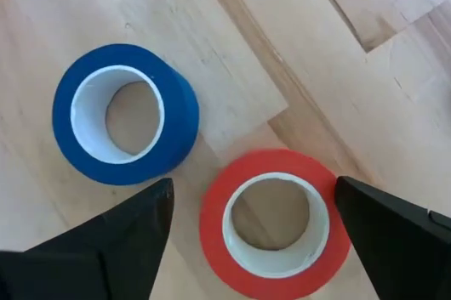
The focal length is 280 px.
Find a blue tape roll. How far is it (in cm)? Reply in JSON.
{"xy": [117, 65], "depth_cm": 11.6}
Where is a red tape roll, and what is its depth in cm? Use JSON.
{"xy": [284, 274], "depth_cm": 11.1}
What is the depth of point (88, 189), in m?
0.147
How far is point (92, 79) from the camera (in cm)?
11.9
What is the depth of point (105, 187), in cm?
14.6
